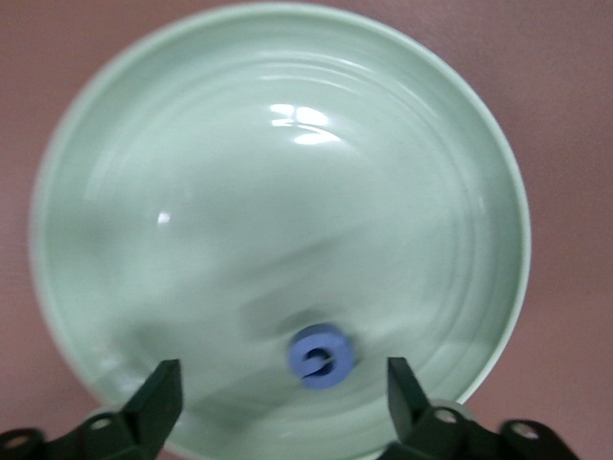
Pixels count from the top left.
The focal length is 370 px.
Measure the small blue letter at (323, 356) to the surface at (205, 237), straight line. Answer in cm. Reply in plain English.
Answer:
Around 8.0 cm.
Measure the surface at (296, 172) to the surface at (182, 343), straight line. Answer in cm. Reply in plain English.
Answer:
Around 9.8 cm.
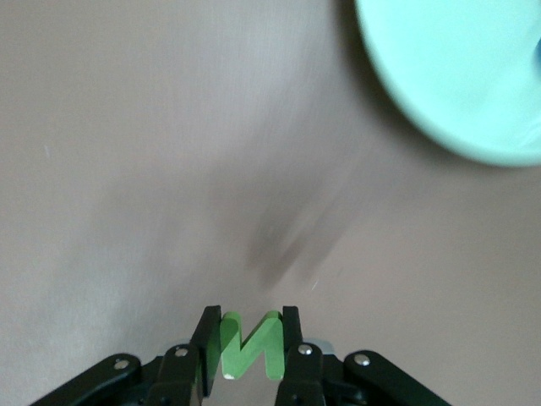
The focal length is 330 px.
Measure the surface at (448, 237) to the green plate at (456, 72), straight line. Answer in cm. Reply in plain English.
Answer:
Around 10.2 cm.
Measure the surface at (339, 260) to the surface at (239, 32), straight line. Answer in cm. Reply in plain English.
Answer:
Around 14.6 cm.
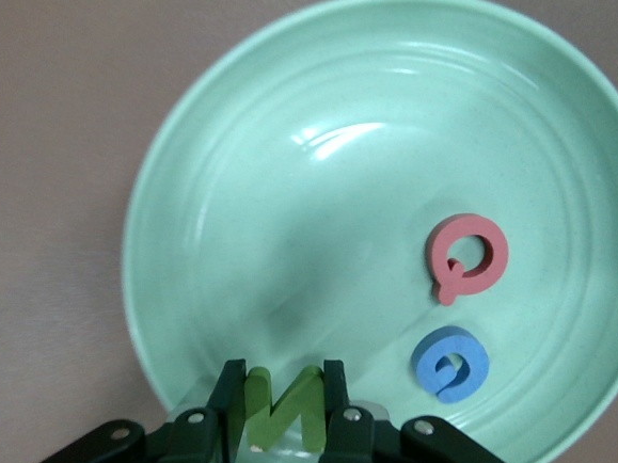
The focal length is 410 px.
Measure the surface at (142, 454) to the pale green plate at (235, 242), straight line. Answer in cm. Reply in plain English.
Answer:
Around 8.2 cm.
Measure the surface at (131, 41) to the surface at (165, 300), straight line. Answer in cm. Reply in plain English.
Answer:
Around 9.9 cm.
